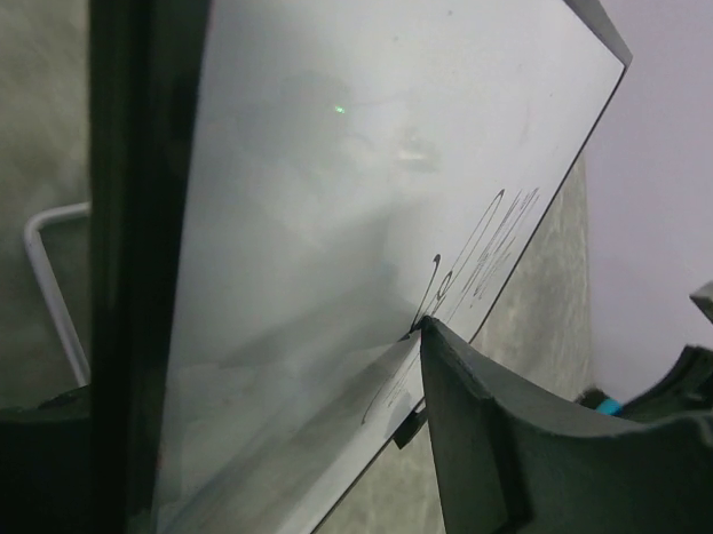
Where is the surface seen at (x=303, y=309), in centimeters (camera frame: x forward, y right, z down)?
(8.2, -1.0, 0.8)

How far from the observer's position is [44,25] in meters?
0.149

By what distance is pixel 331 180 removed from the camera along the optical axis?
0.237 ft

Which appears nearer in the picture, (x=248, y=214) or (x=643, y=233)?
(x=248, y=214)

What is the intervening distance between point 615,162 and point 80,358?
83.2 cm

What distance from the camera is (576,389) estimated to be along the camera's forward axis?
694 millimetres

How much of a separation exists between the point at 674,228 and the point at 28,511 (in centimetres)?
87.2

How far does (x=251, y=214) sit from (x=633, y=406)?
43.0cm

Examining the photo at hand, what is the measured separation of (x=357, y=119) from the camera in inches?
2.80

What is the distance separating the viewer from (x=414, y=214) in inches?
4.05

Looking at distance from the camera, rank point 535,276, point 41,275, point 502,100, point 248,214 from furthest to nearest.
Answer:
1. point 535,276
2. point 41,275
3. point 502,100
4. point 248,214

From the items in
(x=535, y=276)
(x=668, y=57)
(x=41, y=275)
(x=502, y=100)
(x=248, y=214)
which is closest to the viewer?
(x=248, y=214)

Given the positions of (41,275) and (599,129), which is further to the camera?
(599,129)

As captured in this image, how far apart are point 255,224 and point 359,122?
0.025 metres

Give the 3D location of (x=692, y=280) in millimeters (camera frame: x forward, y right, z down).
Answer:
(711, 536, 22)

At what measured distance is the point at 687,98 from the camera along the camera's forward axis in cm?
68.7

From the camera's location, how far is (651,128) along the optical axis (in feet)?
2.361

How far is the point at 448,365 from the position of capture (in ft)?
0.337

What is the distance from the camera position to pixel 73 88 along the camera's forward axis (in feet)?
0.510

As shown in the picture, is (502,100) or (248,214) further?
(502,100)

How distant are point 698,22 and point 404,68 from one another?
0.844 m

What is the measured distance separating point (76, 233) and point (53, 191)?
0.016 metres

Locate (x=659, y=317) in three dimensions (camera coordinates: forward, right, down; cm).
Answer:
(74.5, 50.7, 8.4)
